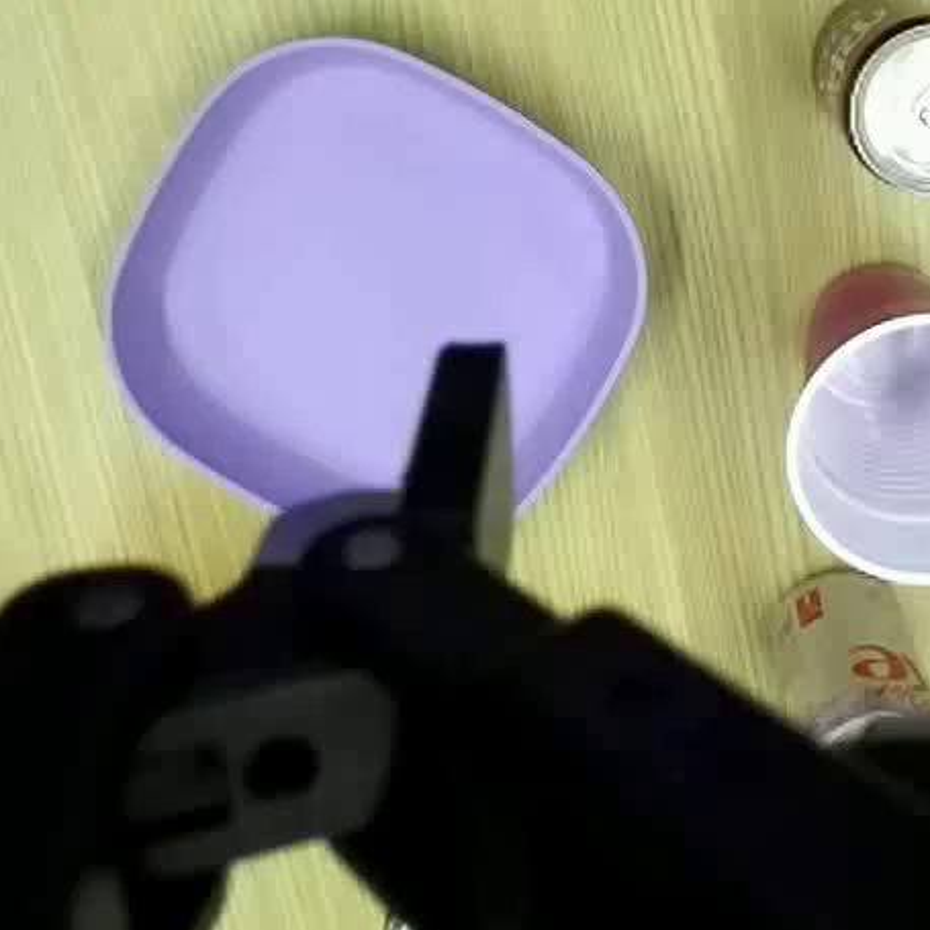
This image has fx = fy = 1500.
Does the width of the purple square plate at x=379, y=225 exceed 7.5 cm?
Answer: Yes.
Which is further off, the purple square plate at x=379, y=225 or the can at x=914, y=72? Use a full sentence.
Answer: Given the purple square plate at x=379, y=225 and the can at x=914, y=72, the farther one from the lens is the purple square plate.
